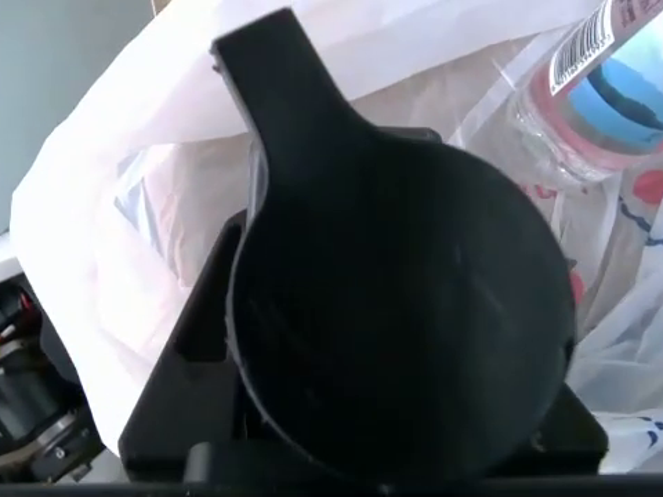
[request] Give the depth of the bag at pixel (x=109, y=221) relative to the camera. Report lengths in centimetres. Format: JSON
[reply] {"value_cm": 20}
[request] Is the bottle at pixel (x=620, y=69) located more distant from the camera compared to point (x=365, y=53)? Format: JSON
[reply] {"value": false}
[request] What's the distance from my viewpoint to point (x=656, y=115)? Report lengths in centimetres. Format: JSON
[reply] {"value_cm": 16}
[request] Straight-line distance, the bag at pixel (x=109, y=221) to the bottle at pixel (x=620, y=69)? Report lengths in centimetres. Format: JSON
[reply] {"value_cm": 21}
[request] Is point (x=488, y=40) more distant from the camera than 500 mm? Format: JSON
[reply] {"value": false}
